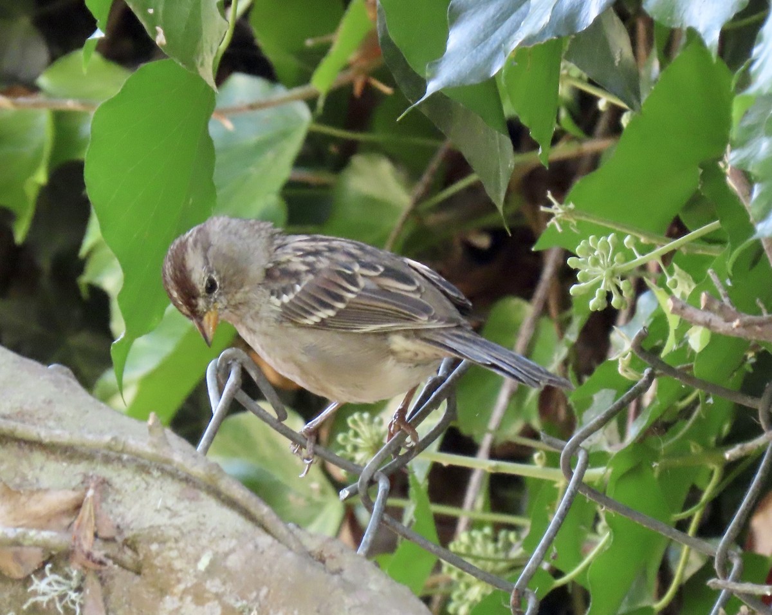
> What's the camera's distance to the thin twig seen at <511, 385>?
Roughly 52.4 cm.
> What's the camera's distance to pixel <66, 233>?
Roughly 66.2 cm.
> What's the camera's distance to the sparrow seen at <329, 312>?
Roughly 49.4 cm.
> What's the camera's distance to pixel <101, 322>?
Roughly 68.1 cm.
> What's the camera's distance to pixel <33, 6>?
Roughly 67.6 cm.
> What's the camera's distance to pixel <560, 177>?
Roughly 58.8 cm.
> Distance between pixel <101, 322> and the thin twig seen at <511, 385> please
They're about 24.8 cm apart.
